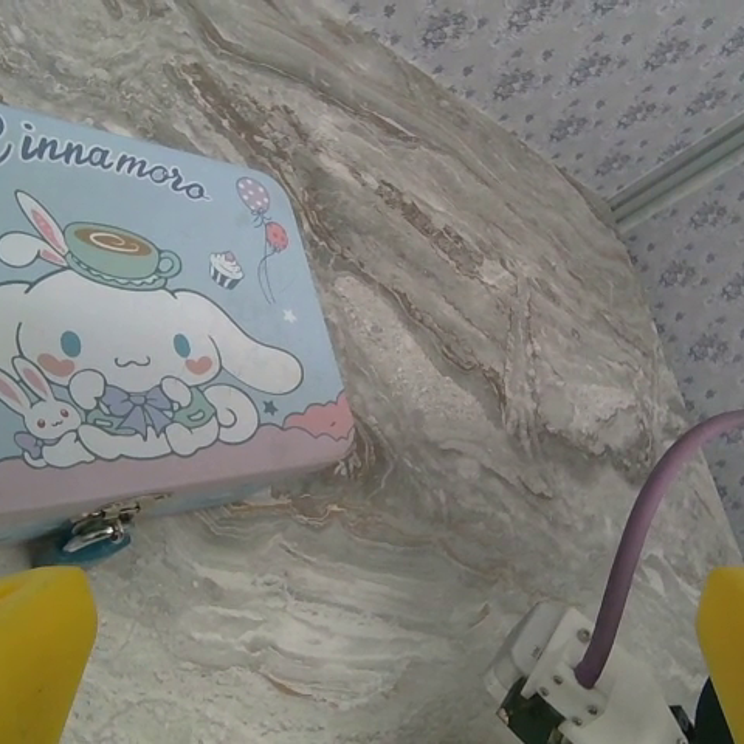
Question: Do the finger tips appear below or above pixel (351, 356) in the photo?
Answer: The finger tips appear below pixel (351, 356) in the photo.

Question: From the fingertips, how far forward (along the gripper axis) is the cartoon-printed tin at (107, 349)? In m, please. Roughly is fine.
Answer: That'd be 0.10 m.

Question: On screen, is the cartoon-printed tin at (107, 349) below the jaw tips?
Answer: No.

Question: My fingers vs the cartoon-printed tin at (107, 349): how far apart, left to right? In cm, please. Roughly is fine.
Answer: 9 cm to the left or so.

